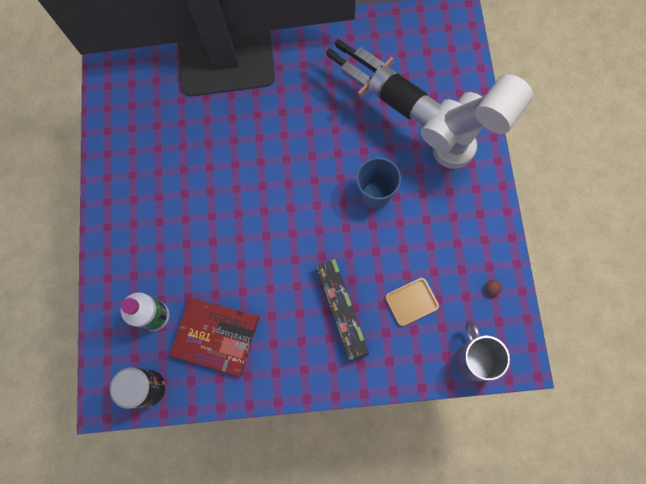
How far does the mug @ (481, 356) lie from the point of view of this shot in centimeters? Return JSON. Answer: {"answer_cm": 116}
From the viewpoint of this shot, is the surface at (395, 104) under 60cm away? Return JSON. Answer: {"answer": false}
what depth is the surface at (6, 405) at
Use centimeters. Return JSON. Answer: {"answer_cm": 184}
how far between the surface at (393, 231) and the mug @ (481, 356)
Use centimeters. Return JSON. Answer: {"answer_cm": 31}
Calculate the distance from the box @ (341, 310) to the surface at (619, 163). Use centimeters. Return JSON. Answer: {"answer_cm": 131}
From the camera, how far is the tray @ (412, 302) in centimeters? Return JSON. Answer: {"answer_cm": 120}
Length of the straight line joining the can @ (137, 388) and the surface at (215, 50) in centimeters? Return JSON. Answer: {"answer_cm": 73}
